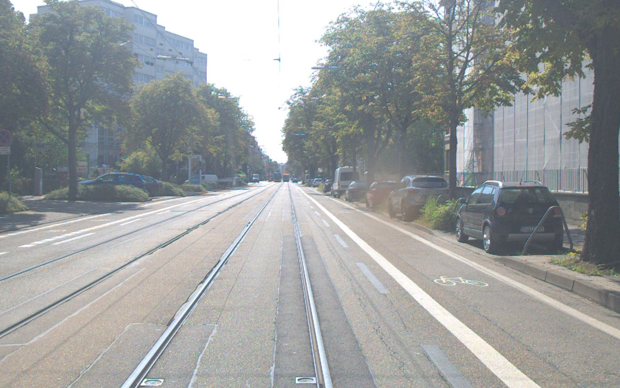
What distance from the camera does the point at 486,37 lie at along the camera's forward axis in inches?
803

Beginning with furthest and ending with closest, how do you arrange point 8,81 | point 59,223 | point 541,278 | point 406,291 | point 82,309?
point 8,81 > point 59,223 > point 541,278 > point 406,291 > point 82,309

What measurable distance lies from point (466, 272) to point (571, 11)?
516 centimetres

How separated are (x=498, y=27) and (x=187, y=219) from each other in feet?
43.3

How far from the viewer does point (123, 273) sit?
10374 millimetres

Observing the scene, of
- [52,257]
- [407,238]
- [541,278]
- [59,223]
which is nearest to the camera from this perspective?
[541,278]

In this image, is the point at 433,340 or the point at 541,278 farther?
the point at 541,278

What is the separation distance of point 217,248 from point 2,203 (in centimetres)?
1525

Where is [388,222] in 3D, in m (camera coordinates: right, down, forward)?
(2.70, 0.94, 22.77)

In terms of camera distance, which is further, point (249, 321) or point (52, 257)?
point (52, 257)

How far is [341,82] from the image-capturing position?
37.3 meters

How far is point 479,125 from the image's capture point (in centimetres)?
5614

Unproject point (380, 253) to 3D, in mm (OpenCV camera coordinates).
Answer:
(1418, 1146, 13345)

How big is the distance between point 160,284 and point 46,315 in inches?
87.8

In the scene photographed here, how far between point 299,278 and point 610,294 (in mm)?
4310

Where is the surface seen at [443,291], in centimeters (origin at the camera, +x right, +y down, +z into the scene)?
(184, 128, 915)

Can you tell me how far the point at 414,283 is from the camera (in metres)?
9.74

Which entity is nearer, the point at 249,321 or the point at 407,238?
the point at 249,321

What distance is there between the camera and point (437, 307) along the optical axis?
804cm

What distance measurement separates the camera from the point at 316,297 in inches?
340

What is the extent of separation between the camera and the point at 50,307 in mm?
7759

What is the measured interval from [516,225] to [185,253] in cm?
707

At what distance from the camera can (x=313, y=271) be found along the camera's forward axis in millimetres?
10749
